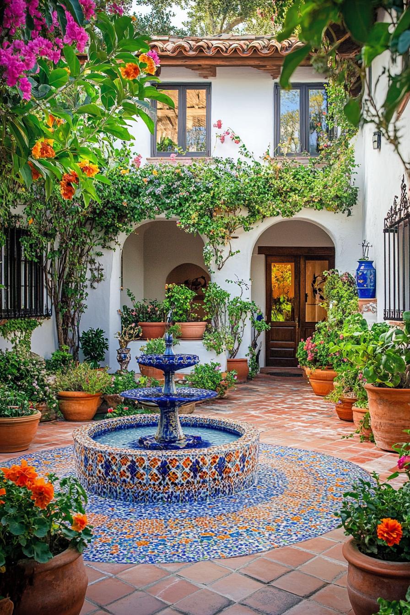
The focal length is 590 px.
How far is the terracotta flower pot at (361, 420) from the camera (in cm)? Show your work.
Edges: (359, 407), (365, 440)
True span ≈ 39.7 cm
Span in pixels = √((365 − 359)² + (440 − 407)²) = 34 px
Distance from the camera = focal length × true span ÷ span in pixels = 590 × 39.7 ÷ 34 = 688.9 cm
